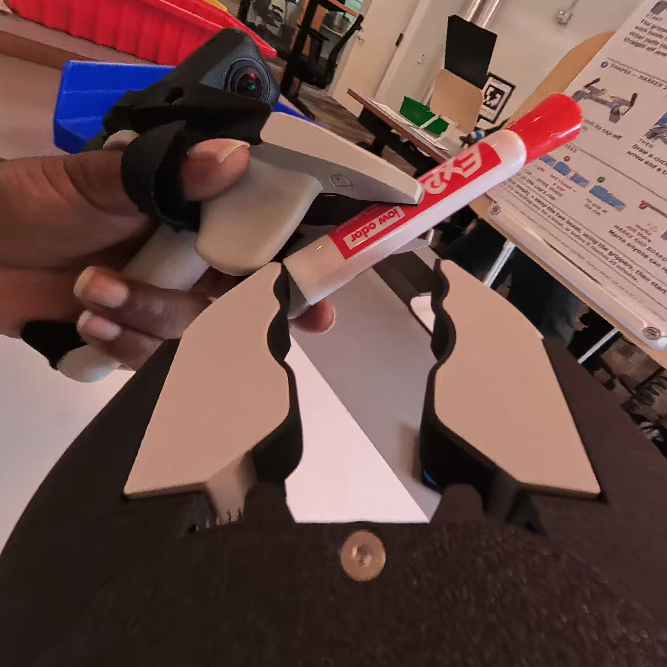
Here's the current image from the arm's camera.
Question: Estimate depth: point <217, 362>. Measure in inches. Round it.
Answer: 3 inches.

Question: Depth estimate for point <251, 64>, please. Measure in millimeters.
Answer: 197 millimeters.

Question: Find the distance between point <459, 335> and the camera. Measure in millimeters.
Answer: 91 millimeters.

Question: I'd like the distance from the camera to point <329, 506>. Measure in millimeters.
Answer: 265 millimeters.

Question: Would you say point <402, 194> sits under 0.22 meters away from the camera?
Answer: Yep.

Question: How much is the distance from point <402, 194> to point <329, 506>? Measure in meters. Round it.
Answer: 0.22 meters.

